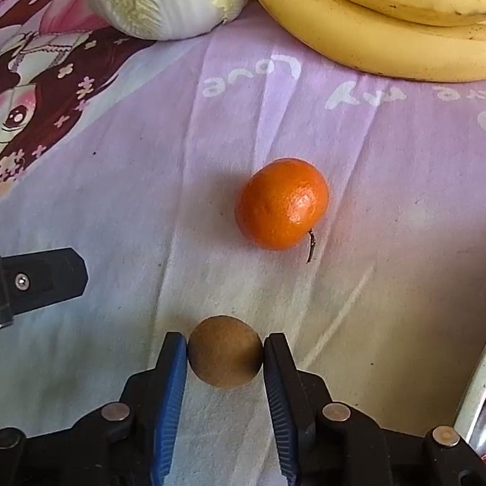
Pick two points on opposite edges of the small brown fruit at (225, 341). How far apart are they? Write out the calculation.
Physical span ≈ 2.5 cm
Endpoints: (225, 315), (225, 389)
Span in the image = 389 − 315 = 74 px
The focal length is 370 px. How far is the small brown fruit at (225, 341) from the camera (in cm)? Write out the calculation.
Distance from the camera = focal length × physical span ÷ span in the image = 370 × 2.5 ÷ 74 = 12.5 cm
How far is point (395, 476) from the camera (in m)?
0.06
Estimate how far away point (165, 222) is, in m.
0.16
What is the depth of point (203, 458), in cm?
12.3
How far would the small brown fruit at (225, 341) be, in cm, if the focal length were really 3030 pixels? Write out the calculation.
Distance from the camera = focal length × physical span ÷ span in the image = 3030 × 2.5 ÷ 74 = 102.4 cm
